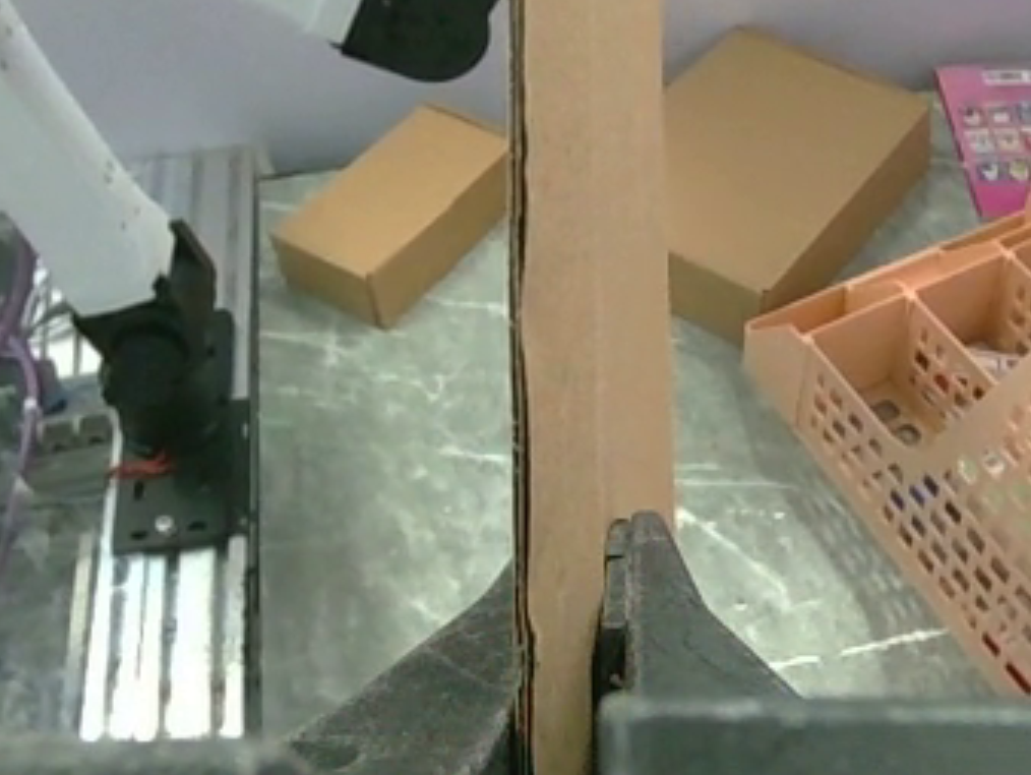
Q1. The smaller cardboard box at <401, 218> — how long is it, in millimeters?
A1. 187

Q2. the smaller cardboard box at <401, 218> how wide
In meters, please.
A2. 0.111

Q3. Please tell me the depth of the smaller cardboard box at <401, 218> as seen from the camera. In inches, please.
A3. 34.2

